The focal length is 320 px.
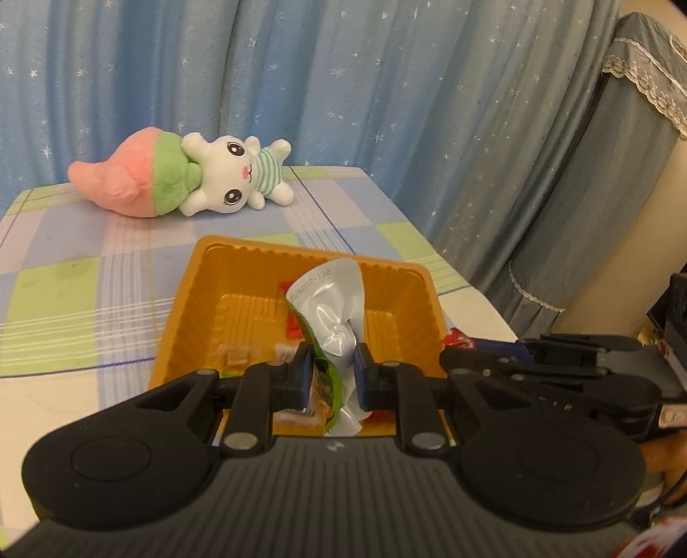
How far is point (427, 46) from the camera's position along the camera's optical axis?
2.171 ft

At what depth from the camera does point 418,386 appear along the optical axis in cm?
8.7

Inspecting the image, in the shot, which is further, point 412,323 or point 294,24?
point 294,24

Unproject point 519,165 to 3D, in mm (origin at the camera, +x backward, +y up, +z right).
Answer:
(-1029, 408, 704)

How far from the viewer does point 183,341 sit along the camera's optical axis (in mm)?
260

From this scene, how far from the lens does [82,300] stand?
12.01 inches

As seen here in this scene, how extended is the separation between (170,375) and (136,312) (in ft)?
0.45

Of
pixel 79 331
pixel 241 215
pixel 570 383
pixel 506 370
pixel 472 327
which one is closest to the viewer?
pixel 570 383

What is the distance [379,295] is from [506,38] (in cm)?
87.0

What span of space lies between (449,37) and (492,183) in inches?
25.05

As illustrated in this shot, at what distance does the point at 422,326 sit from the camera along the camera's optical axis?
347mm

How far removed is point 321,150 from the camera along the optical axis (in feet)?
2.36

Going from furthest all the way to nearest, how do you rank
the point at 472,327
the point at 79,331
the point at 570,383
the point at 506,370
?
the point at 472,327 → the point at 79,331 → the point at 506,370 → the point at 570,383

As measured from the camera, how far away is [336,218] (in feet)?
1.80

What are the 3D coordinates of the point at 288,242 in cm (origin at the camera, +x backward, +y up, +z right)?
(-47.2, 4.4, -7.0)

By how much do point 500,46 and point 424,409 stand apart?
3.277 feet

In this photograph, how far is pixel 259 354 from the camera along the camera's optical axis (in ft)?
1.05

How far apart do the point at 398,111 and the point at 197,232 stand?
0.64 m

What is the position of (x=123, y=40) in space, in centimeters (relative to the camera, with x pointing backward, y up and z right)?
(-39.6, 45.6, -41.8)

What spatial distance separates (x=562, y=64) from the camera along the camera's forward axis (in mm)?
722

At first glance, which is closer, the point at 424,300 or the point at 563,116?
the point at 424,300

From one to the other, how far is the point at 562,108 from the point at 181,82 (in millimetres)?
1228

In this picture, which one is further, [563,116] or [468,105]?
[563,116]
